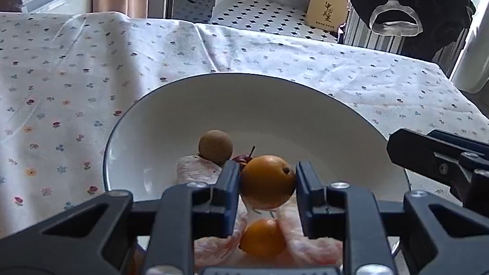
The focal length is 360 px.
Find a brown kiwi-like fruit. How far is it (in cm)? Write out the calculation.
Pixel: (215, 146)
Opposite edges: (200, 138), (232, 154)
Size in pixels = √((232 − 200)² + (154 − 138)²) = 36 px
True size ≈ 2.5 cm
Depth = focal length × true size / size in pixels = 360 × 2.5 / 36 = 25.0 cm
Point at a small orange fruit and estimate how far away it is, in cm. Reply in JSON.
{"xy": [264, 240], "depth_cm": 19.0}
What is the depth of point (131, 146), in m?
0.225
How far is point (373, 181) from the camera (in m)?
0.251
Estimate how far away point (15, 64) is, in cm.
31.5
